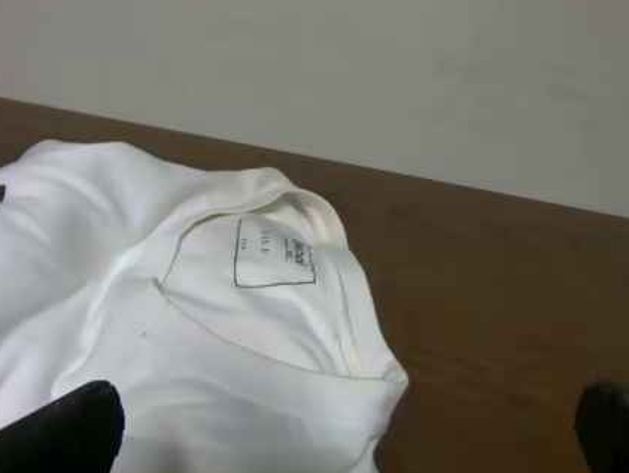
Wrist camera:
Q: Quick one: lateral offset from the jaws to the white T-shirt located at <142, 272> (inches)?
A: 4 in left
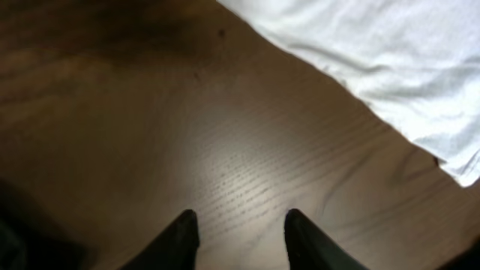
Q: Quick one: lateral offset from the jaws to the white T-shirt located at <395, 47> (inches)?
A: 5 in right
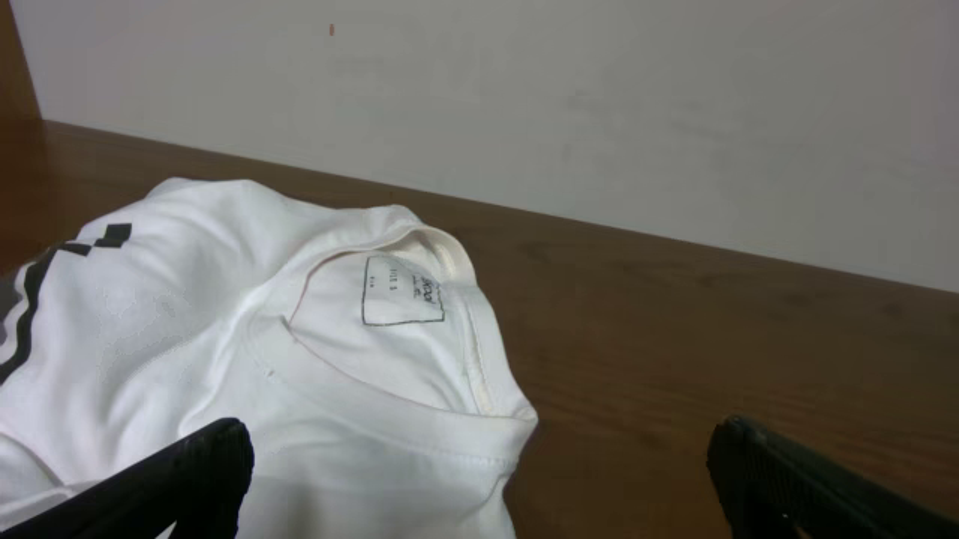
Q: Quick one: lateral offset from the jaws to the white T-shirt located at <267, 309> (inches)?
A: 4 in left
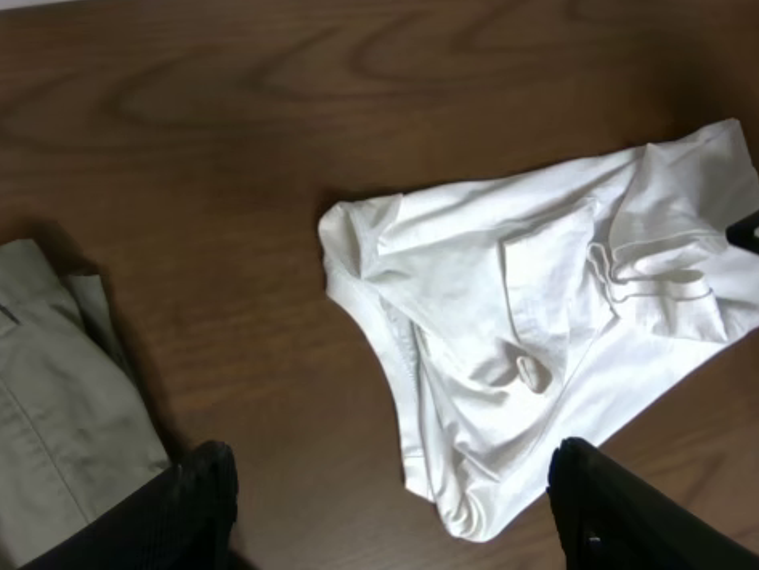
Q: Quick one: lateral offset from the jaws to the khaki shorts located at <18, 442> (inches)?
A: 8 in left
